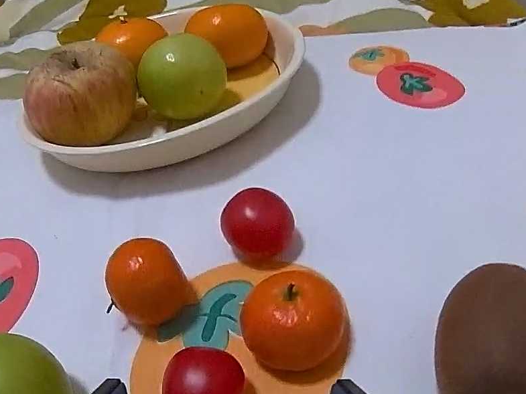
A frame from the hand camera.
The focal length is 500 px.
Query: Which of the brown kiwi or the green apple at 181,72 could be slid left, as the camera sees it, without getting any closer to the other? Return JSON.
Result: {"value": "the green apple"}
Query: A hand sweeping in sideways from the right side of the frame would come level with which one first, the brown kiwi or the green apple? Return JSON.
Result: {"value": "the brown kiwi"}
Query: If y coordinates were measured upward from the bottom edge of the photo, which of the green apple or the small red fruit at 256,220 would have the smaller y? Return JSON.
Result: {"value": "the small red fruit"}
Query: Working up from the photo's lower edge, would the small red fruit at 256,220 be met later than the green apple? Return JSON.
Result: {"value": "no"}
